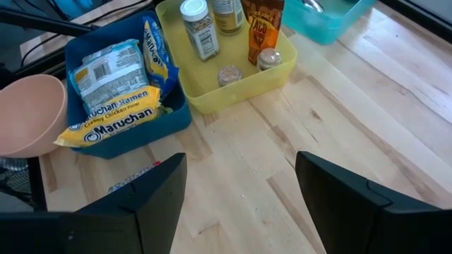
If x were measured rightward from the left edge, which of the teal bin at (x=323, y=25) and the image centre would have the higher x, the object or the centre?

The object

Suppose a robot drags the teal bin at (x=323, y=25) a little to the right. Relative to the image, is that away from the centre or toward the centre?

Away from the centre

